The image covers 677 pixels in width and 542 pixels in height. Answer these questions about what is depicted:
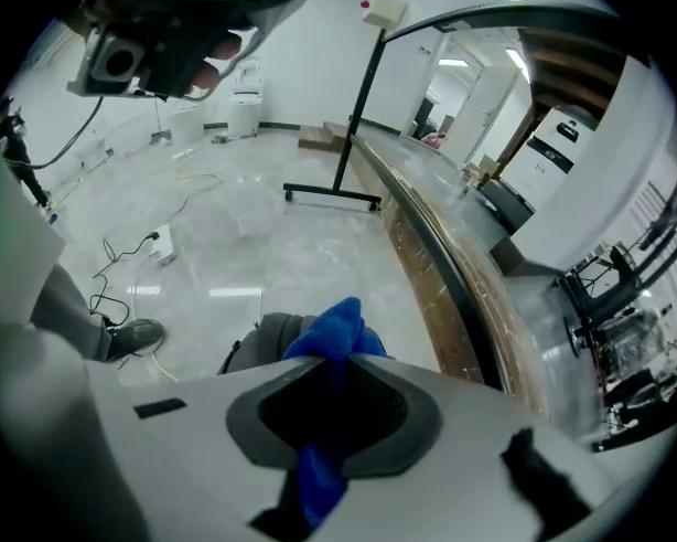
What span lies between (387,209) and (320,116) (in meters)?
2.180

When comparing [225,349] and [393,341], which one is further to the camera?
[393,341]

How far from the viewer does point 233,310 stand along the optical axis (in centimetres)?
47.4

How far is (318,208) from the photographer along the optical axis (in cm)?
88.8

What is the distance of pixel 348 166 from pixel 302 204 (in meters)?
0.869

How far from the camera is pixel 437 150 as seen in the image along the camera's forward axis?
2595 millimetres

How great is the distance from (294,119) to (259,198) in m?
2.056

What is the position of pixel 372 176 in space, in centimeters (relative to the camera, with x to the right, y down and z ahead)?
(23.5, -66.1, 106.2)

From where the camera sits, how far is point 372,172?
3.455 ft

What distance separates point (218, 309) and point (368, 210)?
0.944 metres

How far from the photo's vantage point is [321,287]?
0.610 metres

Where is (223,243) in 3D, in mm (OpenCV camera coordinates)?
(-475, -114, 603)

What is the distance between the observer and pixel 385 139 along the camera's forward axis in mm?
1464

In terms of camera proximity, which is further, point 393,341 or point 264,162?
point 264,162

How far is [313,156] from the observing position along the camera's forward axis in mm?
1379

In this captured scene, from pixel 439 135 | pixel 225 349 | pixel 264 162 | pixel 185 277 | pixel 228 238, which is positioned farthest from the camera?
pixel 439 135

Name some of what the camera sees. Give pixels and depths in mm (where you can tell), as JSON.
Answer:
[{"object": "dark shoe", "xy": [137, 338]}, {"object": "long wood-edged table", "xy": [455, 278], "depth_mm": 213}]

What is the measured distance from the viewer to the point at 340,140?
4.810 ft
